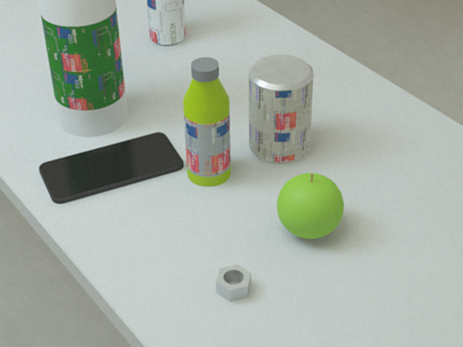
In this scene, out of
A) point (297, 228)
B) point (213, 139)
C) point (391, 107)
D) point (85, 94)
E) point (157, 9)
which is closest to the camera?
point (297, 228)

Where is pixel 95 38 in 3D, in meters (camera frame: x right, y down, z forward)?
(-0.156, -0.155, 1.008)

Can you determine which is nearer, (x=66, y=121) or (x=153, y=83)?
(x=66, y=121)

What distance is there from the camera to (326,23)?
254.9 centimetres

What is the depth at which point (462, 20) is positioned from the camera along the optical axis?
2552mm

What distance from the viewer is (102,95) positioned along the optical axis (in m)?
1.056

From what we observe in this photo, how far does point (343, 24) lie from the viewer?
2.545 metres

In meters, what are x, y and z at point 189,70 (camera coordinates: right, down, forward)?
(-0.058, -0.142, 1.207)

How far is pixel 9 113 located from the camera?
1131 mm

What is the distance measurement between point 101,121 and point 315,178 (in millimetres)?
303

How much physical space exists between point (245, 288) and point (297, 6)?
6.172 ft

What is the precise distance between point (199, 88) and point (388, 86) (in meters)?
0.336

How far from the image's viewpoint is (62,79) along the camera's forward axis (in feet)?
3.422

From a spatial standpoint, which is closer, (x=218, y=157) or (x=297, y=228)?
(x=297, y=228)

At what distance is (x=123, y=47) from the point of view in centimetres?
125.8

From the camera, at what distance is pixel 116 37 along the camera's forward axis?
1.038 metres

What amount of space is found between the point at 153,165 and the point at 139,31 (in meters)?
0.336
